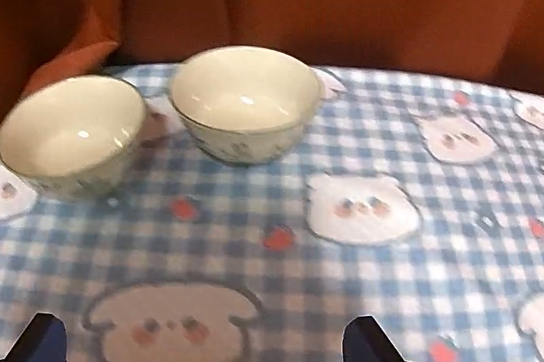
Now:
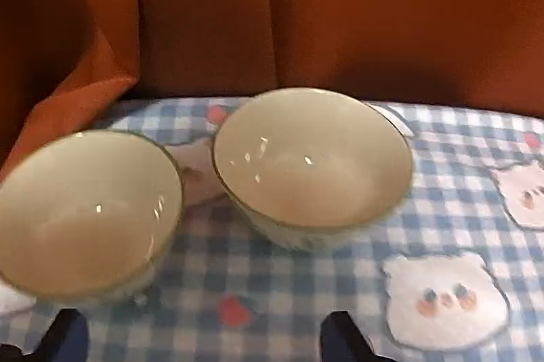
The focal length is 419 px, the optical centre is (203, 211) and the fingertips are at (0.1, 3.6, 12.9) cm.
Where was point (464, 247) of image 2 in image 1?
[381, 171]
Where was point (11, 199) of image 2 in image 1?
[18, 126]
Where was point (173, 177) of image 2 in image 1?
[138, 103]
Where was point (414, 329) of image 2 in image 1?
[331, 226]
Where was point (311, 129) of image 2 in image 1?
[245, 75]
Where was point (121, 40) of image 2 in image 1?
[108, 14]
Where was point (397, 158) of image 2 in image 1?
[310, 93]
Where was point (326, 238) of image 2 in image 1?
[249, 144]
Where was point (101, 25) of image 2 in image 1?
[93, 4]
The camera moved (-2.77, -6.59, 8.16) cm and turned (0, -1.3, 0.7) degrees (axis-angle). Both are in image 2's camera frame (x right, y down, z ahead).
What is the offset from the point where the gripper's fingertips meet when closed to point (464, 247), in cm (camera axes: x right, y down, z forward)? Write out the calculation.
Same point in image 1: (381, 171)
Lens distortion: too large to triangulate
Depth by eye ≈ 27.4 cm
Right of the camera ≈ 19.9 cm
Down from the camera ≈ 2.8 cm
From the fingertips = (right, down, depth) - fingertips = (19.9, 2.8, 27.4) - (0.1, 3.6, 12.9) = (19.8, -0.8, 14.5) cm
If I closed now, would that point be between the fingertips? no
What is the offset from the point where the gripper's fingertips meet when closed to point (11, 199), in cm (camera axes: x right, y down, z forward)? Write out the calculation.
Same point in image 1: (18, 126)
Lens distortion: too large to triangulate
Depth by eye ≈ 25.2 cm
Right of the camera ≈ -12.5 cm
Down from the camera ≈ -0.7 cm
From the fingertips = (right, down, depth) - fingertips = (-12.5, -0.7, 25.2) - (0.1, 3.6, 12.9) = (-12.6, -4.3, 12.3) cm
If I closed now, would that point be between the fingertips? no
